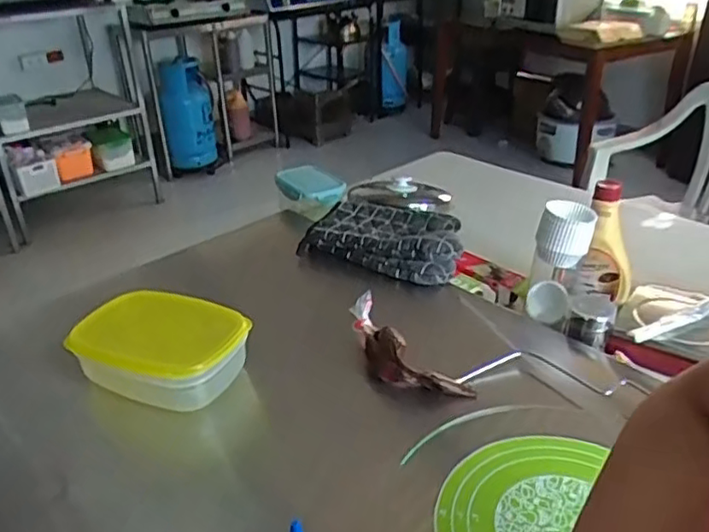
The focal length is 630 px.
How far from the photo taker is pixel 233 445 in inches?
30.67

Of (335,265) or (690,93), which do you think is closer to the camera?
(335,265)

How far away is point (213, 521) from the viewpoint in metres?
0.696

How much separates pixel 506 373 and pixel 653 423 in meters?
0.479

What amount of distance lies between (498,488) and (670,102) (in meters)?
1.455

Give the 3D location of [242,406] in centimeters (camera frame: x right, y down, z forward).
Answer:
(-14.2, 17.8, 80.3)

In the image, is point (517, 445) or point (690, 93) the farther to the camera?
point (690, 93)

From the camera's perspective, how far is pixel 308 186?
4.034ft

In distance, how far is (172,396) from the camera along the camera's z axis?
73.9 centimetres

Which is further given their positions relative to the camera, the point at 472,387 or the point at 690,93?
the point at 690,93

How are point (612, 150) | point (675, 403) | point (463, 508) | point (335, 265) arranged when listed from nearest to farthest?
point (675, 403)
point (463, 508)
point (335, 265)
point (612, 150)

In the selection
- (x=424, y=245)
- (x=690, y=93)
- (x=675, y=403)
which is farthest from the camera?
(x=690, y=93)

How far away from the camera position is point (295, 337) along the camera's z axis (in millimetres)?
1089

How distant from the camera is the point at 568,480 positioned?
1.752 feet

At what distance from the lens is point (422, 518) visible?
66.8 cm

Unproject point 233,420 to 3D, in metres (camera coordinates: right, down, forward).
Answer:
(-0.150, 0.192, 0.789)

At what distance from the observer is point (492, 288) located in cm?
99.2

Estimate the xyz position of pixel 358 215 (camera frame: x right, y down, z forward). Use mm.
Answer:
(7, -88, 1116)

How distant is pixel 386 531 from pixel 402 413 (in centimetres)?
14.3

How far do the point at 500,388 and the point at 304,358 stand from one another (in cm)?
41.3

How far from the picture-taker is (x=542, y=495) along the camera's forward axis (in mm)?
524

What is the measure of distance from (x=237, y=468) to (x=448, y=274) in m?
0.428

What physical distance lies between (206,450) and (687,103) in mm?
1592
